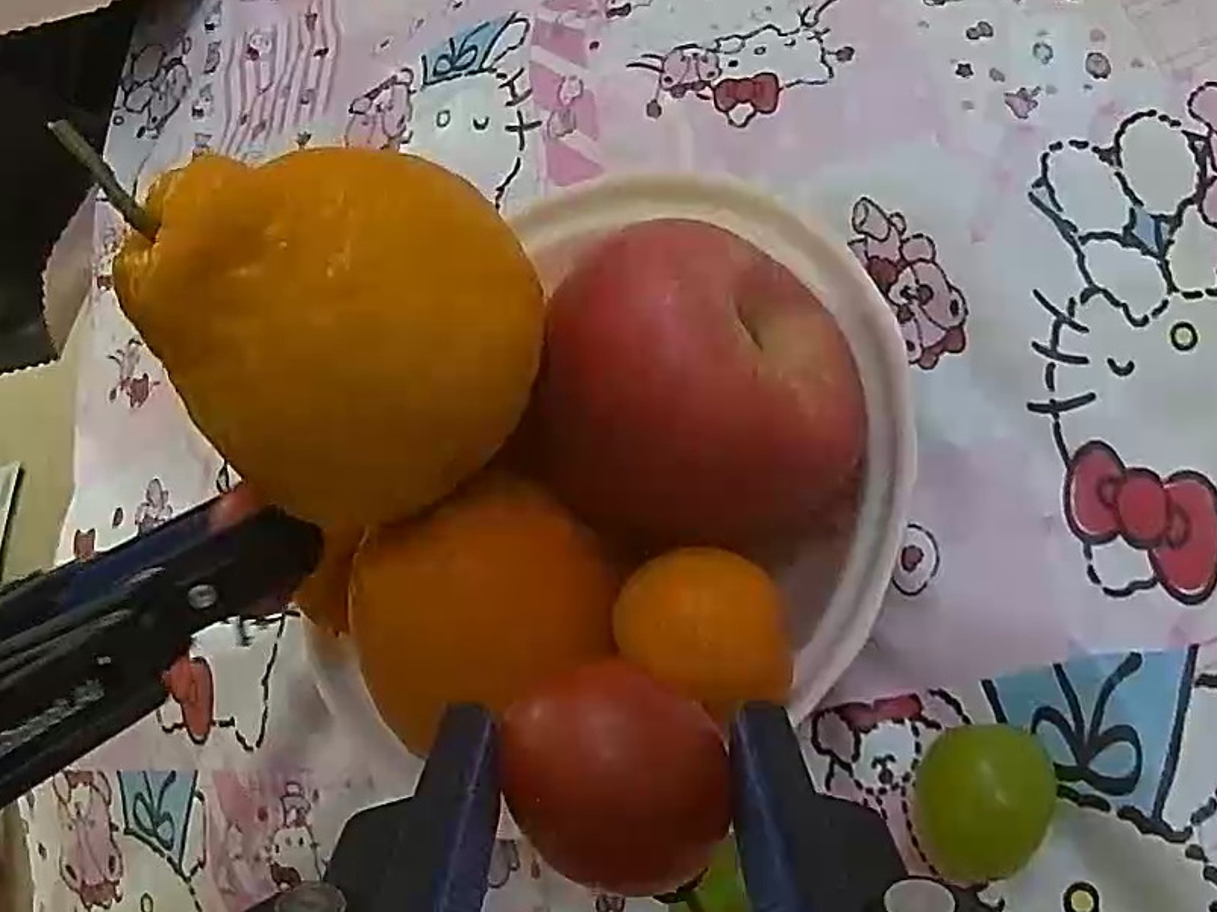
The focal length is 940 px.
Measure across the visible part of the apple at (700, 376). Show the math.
Real size ≈ 7.5 cm
Opposite edges: (691, 543), (710, 224)
Size in pixels = sqrt((710 - 691)^2 + (543 - 224)^2) = 320 px
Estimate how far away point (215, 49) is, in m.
0.494
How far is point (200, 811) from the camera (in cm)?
31.3
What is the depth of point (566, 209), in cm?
29.8
